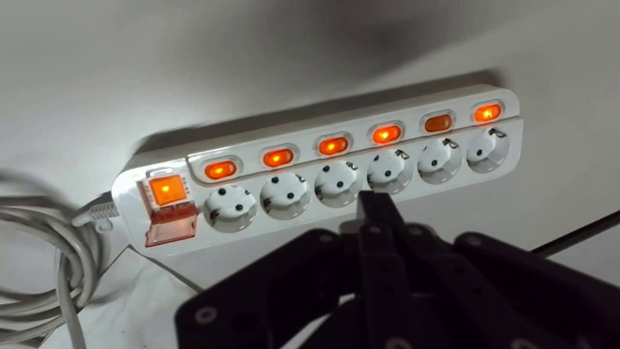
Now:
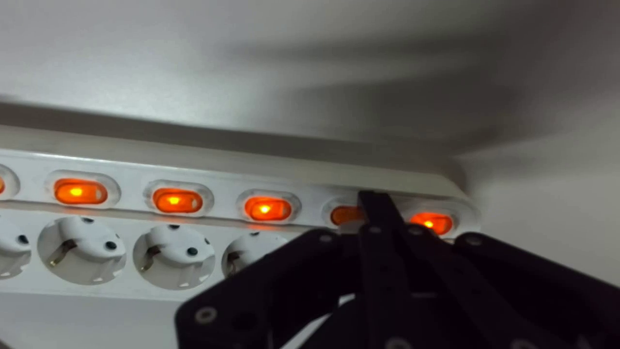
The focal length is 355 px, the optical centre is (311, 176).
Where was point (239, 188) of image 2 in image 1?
[366, 126]
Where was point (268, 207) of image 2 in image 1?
[387, 133]
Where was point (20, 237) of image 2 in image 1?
[237, 206]
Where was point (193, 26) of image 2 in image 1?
[307, 39]
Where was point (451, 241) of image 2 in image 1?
[503, 120]
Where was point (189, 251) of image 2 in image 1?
[338, 184]
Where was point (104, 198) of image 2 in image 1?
[292, 157]
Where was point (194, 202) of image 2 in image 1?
[343, 144]
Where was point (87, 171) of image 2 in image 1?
[279, 144]
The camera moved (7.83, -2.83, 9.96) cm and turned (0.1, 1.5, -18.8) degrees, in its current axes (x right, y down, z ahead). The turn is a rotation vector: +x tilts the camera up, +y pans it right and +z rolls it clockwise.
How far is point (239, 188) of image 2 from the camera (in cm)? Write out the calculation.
Match in image 1: (366, 126)
Lens distortion: small
Without the rotation = (366, 126) rotated by (-0.1, -1.5, 18.8) degrees = (370, 146)
Parallax in x = 370 - 239 = 131 px
Pixels from centre = 370 - 311 = 59 px
Depth = (focal length · move right - pixels from centre · move ahead) / parallax = (355 · 7.83 - 59 · 9.96) / 131 = (2779.65 - 587.64) / 131 = 2192.01 / 131 = 16.7 cm
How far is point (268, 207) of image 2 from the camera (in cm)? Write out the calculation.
Match in image 1: (387, 133)
Lens distortion: small
Without the rotation = (387, 133) rotated by (-0.1, -1.5, 18.8) degrees = (387, 159)
Parallax in x = 387 - 268 = 119 px
Pixels from centre = 387 - 311 = 76 px
Depth = (focal length · move right - pixels from centre · move ahead) / parallax = (355 · 7.83 - 76 · 9.96) / 119 = (2779.65 - 756.96) / 119 = 2022.69 / 119 = 17.0 cm
